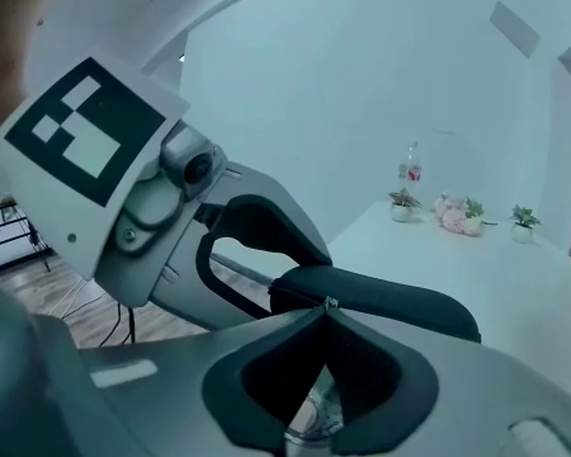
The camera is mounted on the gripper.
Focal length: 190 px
farther from camera (the surface at (331, 122) vs the surface at (457, 99)) - The surface at (331, 122).
the surface at (168, 305) z distance from camera - 90 mm.
the surface at (359, 81) observed depth - 646 mm.
est. distance the surface at (440, 59) to the surface at (331, 122) - 544 mm.
Euclidean the surface at (194, 291)–the surface at (220, 81) - 1498 mm.
extra depth of the surface at (220, 81) over the surface at (440, 59) - 688 mm.
true distance the surface at (168, 305) to the surface at (359, 81) - 937 mm.
